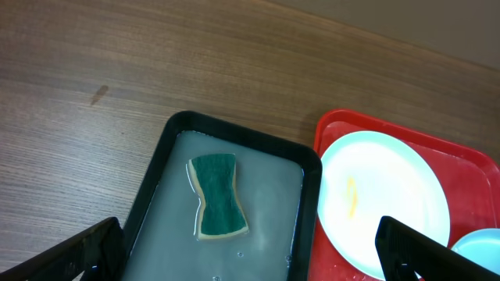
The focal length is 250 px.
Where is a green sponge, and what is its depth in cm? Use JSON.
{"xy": [221, 222], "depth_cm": 26.5}
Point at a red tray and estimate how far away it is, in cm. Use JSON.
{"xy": [466, 170], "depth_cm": 38.2}
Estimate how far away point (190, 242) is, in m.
0.278
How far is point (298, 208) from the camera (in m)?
0.312
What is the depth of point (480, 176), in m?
0.382
